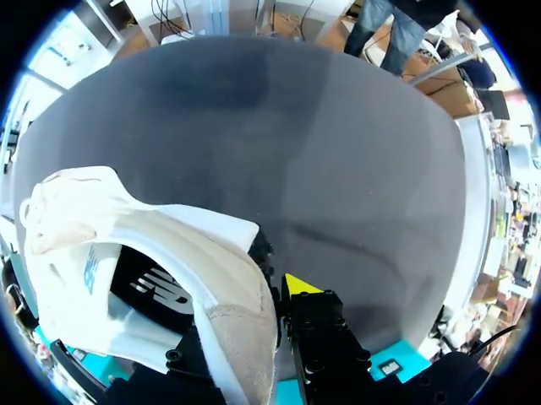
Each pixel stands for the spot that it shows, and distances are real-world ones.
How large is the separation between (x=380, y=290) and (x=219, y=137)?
35.0 centimetres

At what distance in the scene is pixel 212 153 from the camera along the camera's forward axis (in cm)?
19.4

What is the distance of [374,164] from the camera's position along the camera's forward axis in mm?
225

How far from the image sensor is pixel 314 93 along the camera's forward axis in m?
0.205

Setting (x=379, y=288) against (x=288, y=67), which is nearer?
(x=288, y=67)

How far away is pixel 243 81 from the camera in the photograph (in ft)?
0.625

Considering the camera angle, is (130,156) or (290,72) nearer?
(130,156)

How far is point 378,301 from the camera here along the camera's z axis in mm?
250

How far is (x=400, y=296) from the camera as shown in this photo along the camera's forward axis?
0.855 ft

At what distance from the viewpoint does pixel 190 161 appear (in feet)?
0.627

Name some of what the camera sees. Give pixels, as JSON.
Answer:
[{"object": "heel collar", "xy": [227, 330]}]

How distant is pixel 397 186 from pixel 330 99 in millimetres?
173

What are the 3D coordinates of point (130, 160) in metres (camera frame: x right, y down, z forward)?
(-0.182, -0.060, 0.178)

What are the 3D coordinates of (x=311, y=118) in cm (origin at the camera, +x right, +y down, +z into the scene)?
(5.4, -11.4, 20.7)

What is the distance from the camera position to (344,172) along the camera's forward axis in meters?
0.219

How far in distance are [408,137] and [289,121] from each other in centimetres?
23.1

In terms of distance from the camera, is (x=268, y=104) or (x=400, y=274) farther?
(x=400, y=274)

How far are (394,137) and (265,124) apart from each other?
21.6 centimetres
